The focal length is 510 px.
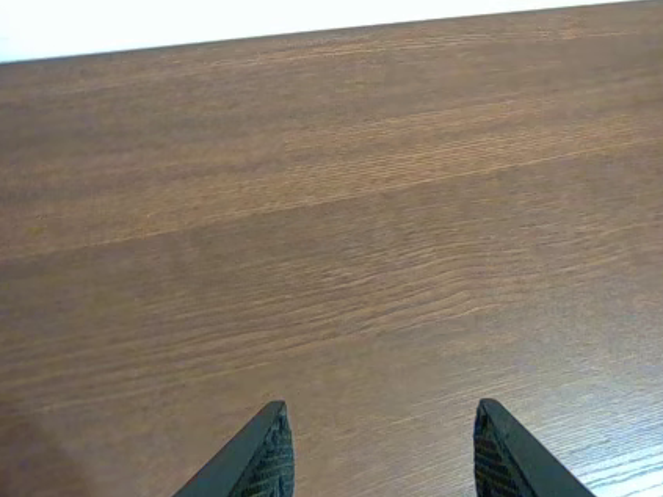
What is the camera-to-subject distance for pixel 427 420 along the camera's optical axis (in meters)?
0.352

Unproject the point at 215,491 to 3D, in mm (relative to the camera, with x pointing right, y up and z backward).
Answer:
(-14, -30, -64)

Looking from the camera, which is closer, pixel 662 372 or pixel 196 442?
pixel 196 442

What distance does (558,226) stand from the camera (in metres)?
0.398

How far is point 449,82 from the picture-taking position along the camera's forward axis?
42.1cm

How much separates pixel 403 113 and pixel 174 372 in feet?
0.846

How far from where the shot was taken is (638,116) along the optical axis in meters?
0.432

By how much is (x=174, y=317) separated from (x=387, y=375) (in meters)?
0.151

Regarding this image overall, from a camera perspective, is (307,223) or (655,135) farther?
(655,135)

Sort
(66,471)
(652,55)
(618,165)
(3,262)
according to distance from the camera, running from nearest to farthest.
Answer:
(66,471) < (3,262) < (618,165) < (652,55)

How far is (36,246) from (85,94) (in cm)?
11.7

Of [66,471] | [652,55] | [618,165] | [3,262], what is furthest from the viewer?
[652,55]

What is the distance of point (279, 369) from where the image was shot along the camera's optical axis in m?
0.354

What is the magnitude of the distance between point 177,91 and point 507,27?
0.944 feet

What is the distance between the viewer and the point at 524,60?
434mm

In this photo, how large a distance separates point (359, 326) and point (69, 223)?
0.211 meters

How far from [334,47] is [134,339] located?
0.270m

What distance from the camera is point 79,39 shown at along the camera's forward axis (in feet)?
1.262

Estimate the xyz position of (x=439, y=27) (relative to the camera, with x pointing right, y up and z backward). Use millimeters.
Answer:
(95, 193, -434)

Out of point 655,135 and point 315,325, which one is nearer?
point 315,325

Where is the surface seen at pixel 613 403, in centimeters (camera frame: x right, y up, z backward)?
(21.5, -11.8, -36.5)

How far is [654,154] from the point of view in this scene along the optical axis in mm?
423

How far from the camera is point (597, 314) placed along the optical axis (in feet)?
1.252
